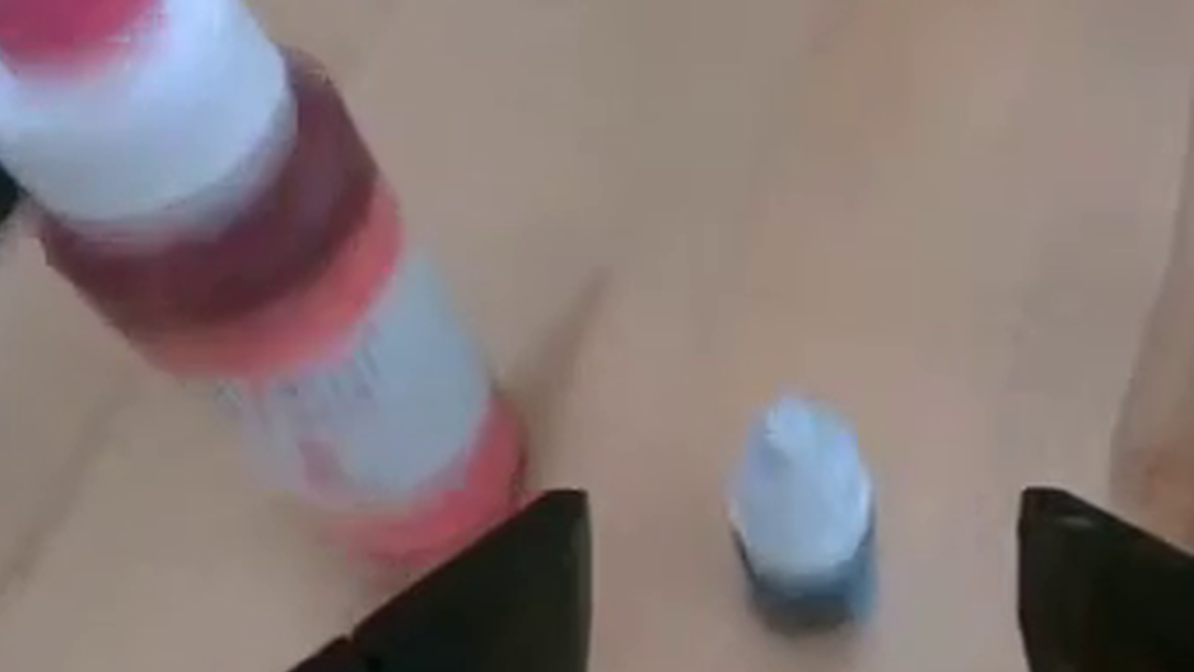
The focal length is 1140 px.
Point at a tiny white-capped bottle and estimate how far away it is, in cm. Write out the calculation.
Pixel: (800, 519)
Edges: (730, 514), (873, 514)
Apparent size = 873 − 730 = 143 px
True size ≈ 1.8 cm
Depth = focal length × true size ÷ apparent size = 1140 × 1.8 ÷ 143 = 14.3 cm
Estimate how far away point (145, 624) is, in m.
0.174
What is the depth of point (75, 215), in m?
0.106
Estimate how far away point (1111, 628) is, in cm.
8.5
